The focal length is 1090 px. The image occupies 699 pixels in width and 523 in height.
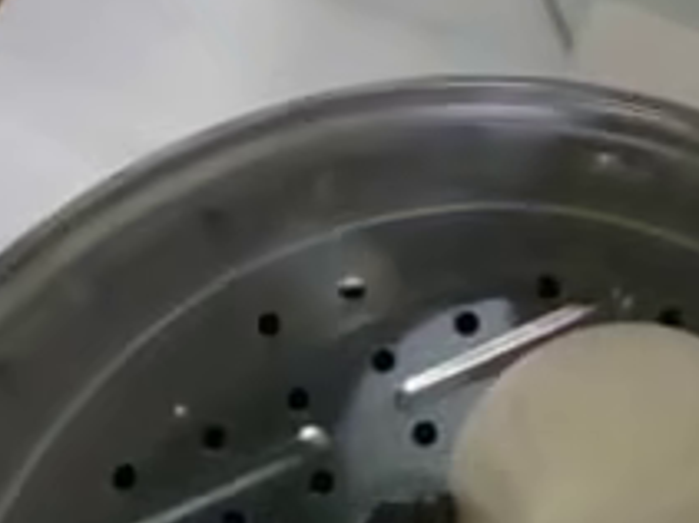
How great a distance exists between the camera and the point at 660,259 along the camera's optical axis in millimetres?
289

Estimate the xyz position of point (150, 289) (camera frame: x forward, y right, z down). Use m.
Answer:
(0.288, -0.048, 0.007)

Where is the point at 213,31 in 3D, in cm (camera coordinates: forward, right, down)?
(50.3, -5.7, -10.2)

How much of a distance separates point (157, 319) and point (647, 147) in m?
0.139

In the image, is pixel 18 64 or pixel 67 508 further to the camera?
pixel 18 64

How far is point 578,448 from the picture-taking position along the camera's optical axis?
222 mm

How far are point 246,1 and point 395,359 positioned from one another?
258 mm

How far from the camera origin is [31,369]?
10.77 inches

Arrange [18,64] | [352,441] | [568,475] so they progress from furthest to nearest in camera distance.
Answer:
[18,64] > [352,441] > [568,475]

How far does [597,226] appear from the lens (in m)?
0.294

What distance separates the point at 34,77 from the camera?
0.512 meters

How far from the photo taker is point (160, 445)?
30.2cm

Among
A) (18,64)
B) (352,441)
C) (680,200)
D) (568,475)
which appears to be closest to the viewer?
(568,475)

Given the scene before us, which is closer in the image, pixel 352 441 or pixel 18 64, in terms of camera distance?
pixel 352 441

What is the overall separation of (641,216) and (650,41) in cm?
5.5

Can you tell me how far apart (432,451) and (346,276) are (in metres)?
0.054

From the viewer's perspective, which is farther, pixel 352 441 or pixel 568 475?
pixel 352 441

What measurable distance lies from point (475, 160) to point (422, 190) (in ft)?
0.076

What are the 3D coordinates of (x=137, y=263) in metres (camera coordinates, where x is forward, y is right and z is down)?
(0.271, -0.048, 0.000)

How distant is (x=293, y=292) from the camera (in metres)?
0.305

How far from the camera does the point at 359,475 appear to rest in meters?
0.291

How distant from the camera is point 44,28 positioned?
518 millimetres

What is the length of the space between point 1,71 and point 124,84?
0.056 m
